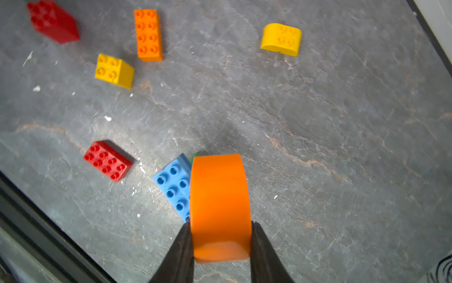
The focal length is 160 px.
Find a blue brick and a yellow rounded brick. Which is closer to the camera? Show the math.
Blue brick: at (171, 180), depth ~ 16.6 cm
Yellow rounded brick: at (281, 37), depth ~ 24.7 cm
Depths: 16.6 < 24.7
Closer to the camera: blue brick
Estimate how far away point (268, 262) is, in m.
0.064
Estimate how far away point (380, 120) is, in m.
0.292
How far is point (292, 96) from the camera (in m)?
0.279
